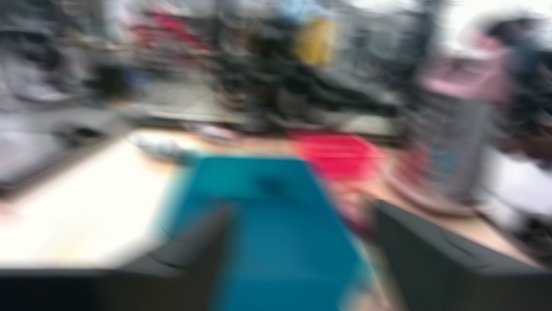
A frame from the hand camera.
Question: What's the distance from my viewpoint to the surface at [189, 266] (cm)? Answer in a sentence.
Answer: The camera's distance to the surface at [189, 266] comes out to 6.2 centimetres.

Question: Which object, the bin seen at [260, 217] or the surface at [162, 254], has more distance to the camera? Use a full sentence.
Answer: Between the bin seen at [260, 217] and the surface at [162, 254], the more distant from the lens is the bin seen at [260, 217].

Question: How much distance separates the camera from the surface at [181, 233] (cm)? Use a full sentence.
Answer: Measured from the camera, the surface at [181, 233] is 7.3 centimetres away.

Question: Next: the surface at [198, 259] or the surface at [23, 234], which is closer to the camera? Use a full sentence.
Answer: Looking at the surface at [198, 259] and the surface at [23, 234], what sits nearer the lens is the surface at [198, 259].

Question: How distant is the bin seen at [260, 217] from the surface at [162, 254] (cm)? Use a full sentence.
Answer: Between the surface at [162, 254] and the bin seen at [260, 217], the distance is 34.8 centimetres.

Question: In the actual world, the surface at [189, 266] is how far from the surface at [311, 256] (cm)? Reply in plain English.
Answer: Straight-line distance, the surface at [189, 266] to the surface at [311, 256]: 29.9 centimetres.

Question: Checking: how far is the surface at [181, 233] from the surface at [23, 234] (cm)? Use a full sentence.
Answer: Measured in 3D, the distance from the surface at [181, 233] to the surface at [23, 234] is 38.3 centimetres.

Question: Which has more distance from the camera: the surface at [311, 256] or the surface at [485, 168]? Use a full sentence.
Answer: Between the surface at [485, 168] and the surface at [311, 256], the greater distance from the camera belongs to the surface at [485, 168].

